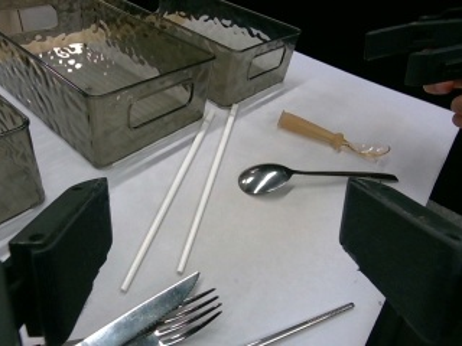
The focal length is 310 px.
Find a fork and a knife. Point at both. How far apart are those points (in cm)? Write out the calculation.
Fork: at (189, 317), depth ≈ 20.3 cm
Knife: at (143, 316), depth ≈ 19.3 cm
Difference across the image ≈ 2.9 cm
Depth difference = 20.3 − 19.3 = 1.0 cm
Total distance = √(difference across the image² + depth difference²) = √(2.9² + 1.0²) = 3.1 cm
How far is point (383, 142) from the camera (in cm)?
39.5
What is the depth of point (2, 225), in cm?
23.3
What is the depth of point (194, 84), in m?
0.323
